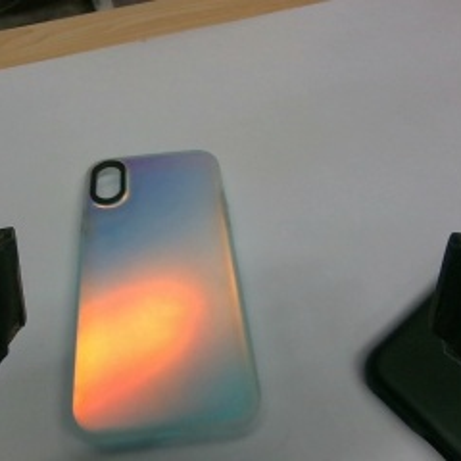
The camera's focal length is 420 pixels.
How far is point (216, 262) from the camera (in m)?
0.20
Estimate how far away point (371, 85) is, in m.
0.29
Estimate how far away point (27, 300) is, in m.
0.20
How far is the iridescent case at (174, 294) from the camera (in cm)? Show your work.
True size: about 7.3 cm
Edge pixels: (77, 306), (237, 287)
Apparent size = sqrt((237 - 77)^2 + (306 - 287)^2) = 161 px
Distance = focal length * true size / apparent size = 420 * 7.3 / 161 = 19.0 cm
